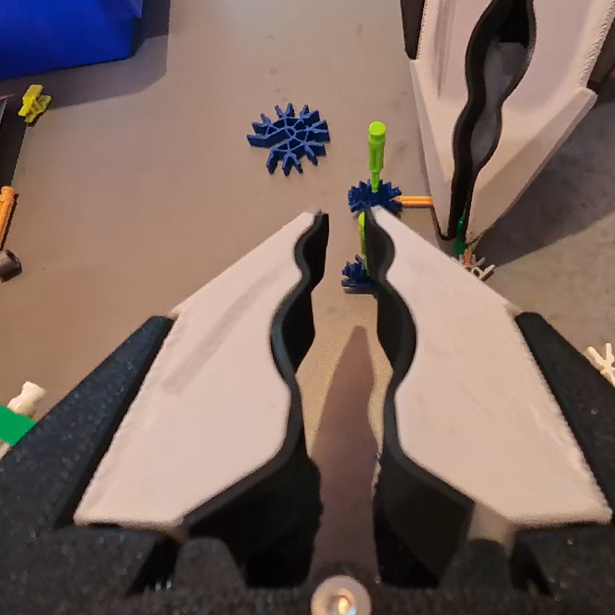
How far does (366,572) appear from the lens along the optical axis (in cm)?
16.8

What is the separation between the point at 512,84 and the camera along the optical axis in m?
0.158

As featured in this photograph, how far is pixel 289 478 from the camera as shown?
72 mm

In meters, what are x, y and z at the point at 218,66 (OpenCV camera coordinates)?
(-0.046, -0.127, 0.273)

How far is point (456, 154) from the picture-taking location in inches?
6.87

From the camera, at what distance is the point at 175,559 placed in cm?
6.5

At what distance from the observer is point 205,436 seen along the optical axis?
7.6cm

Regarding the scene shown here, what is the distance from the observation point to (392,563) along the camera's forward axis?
0.169 meters

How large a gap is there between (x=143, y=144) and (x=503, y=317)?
0.714 ft

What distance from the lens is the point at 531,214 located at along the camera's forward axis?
0.207 m

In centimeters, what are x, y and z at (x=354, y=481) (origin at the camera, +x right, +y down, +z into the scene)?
(1.7, 5.8, 18.0)

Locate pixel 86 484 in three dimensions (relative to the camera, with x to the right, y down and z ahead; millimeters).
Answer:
(-28, 22, 71)

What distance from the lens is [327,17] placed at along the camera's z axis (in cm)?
27.4
